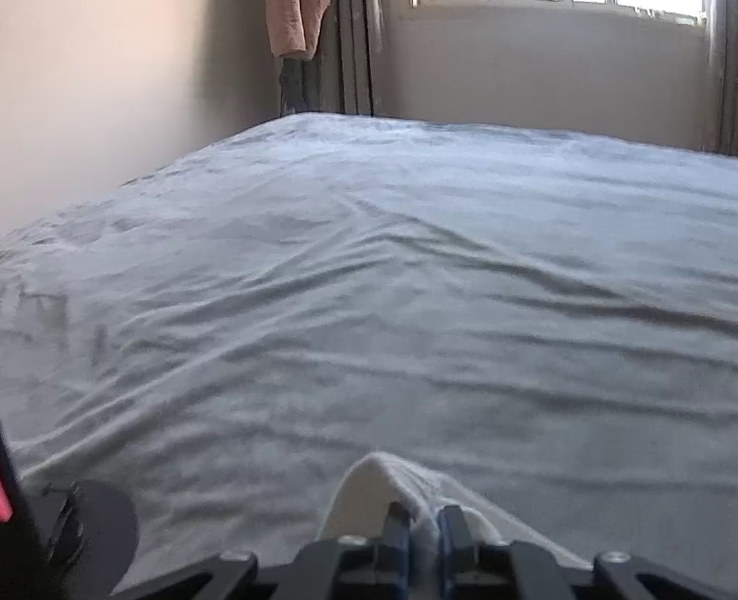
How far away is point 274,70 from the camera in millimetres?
2426

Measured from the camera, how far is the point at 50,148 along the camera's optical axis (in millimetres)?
1429

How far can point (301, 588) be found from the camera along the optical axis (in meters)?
0.078

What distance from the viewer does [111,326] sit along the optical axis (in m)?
0.391

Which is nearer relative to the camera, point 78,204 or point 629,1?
point 78,204

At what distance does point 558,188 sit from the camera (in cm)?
72.1

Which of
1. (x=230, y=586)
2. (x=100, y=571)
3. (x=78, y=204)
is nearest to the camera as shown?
(x=230, y=586)

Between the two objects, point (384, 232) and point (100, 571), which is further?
point (384, 232)

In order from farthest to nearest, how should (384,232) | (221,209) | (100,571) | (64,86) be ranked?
(64,86)
(221,209)
(384,232)
(100,571)

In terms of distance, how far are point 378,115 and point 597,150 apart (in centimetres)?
153.4

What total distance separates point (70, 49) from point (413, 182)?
4.536 ft

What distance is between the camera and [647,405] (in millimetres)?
260

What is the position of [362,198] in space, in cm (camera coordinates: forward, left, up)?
(68.2, 1.0, 12.9)

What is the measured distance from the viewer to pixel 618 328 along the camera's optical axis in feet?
1.109

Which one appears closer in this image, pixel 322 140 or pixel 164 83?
pixel 322 140

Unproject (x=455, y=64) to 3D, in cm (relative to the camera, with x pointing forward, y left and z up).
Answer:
(229.0, -36.6, 108.8)

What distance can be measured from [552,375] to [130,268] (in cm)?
41.4

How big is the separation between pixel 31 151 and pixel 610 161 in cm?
153.9

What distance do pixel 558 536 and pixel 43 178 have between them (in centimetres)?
170.8

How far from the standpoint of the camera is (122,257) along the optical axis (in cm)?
54.7

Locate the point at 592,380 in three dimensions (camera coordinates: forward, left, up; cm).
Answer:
(28.6, -12.6, -4.3)

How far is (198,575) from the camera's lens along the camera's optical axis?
0.082 metres

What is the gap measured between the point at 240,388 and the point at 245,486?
0.081 metres
